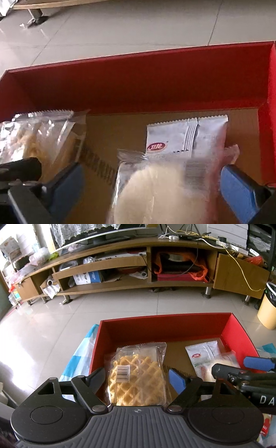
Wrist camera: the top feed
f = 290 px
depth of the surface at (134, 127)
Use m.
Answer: 0.286 m
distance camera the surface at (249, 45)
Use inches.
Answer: 8.7 in
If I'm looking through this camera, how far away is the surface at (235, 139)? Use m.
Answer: 0.244 m
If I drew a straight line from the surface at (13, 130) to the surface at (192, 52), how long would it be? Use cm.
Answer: 16.4 cm
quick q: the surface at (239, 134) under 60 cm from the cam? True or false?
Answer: True
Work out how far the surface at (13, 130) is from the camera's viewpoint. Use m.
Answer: 0.231 m
